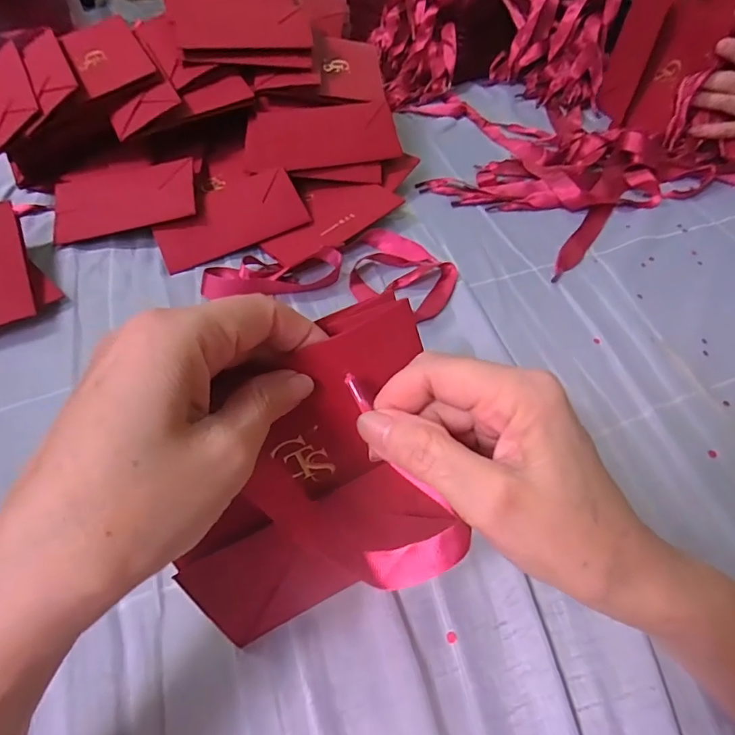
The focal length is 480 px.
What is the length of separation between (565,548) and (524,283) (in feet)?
1.035

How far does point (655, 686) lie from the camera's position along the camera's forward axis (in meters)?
0.229

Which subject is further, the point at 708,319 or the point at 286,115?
the point at 286,115

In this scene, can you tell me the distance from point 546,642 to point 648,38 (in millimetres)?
672

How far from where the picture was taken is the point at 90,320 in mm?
392

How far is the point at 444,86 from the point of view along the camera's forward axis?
2.249ft

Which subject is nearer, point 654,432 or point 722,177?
point 654,432

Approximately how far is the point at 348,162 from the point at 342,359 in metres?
0.365

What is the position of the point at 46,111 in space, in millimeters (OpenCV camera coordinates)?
(-305, -243, 455)

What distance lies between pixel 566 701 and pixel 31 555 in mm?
237

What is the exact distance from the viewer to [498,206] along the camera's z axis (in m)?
0.505

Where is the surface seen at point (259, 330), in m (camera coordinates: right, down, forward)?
(-0.037, -0.013, 0.163)

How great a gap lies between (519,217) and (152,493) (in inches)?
18.37

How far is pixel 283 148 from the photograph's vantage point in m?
0.477

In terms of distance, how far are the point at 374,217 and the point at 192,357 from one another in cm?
36.5

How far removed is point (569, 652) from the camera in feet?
0.806

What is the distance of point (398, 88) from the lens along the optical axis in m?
0.681

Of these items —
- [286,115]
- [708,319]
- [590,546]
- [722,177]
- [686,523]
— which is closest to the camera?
[590,546]

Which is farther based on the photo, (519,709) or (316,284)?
(316,284)

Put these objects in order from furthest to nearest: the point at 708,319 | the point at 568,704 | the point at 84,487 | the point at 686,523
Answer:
the point at 708,319 > the point at 686,523 > the point at 568,704 > the point at 84,487

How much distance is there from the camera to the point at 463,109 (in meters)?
0.656

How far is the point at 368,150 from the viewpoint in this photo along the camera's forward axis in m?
0.498

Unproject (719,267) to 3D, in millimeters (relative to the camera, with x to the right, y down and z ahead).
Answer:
(327, -93, 445)
